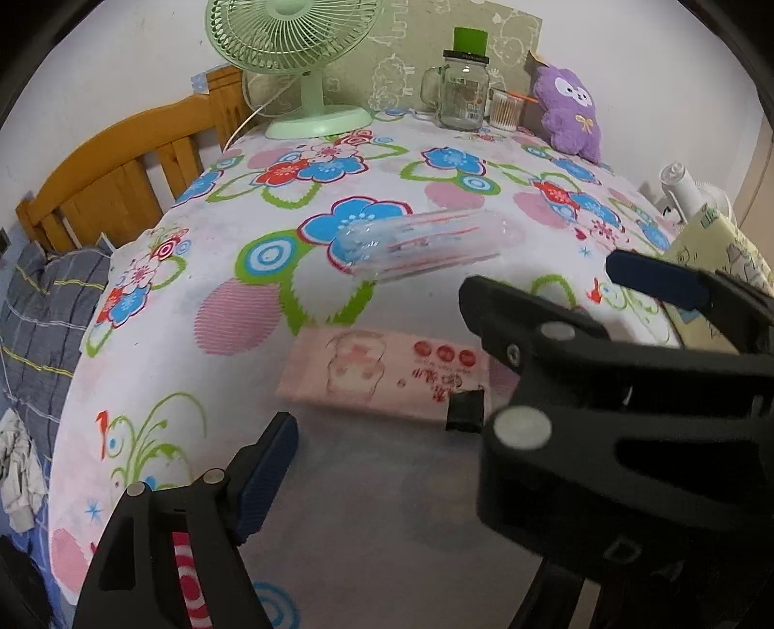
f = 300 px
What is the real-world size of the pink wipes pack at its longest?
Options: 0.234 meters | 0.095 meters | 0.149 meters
0.095 meters

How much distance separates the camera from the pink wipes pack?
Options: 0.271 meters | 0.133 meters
0.133 meters

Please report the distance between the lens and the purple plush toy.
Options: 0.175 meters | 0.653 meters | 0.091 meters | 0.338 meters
0.338 meters

